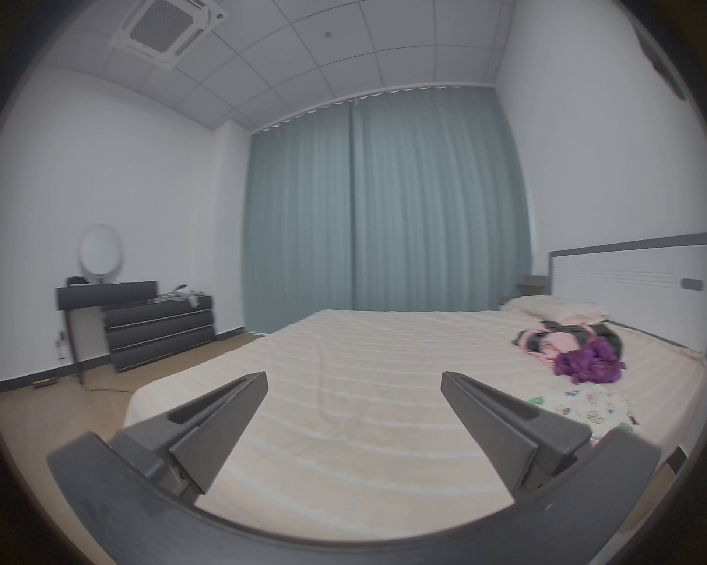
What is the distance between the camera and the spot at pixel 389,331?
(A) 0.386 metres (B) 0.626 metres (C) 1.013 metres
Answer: C
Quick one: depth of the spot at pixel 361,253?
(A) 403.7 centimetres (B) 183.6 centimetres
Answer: B
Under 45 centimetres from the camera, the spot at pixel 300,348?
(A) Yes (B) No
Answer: B
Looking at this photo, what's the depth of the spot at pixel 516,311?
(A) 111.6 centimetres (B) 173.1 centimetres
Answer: A
